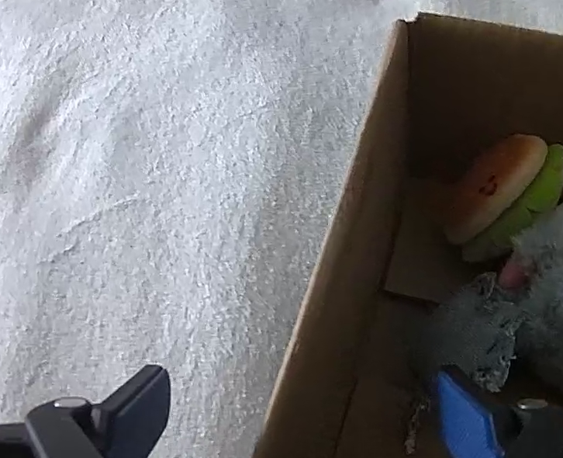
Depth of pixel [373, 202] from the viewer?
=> 180 millimetres.
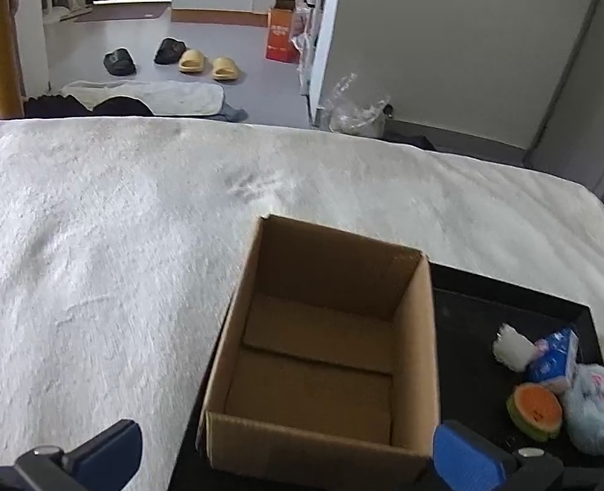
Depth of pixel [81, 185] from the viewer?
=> 523 millimetres.
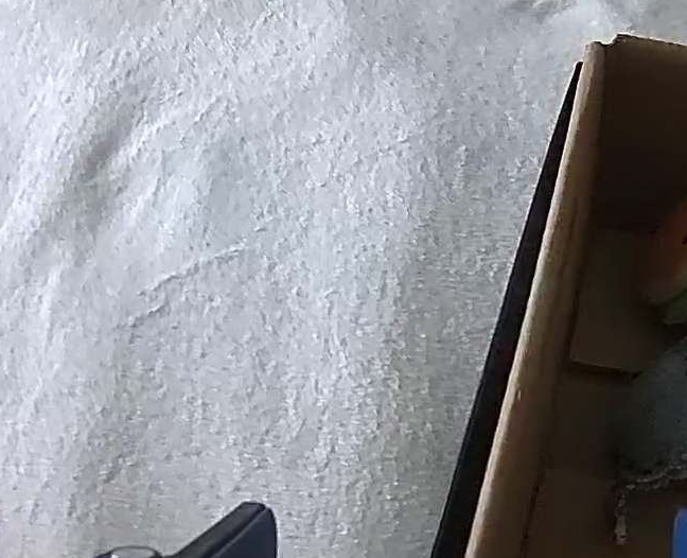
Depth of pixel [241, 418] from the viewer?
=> 278 millimetres.
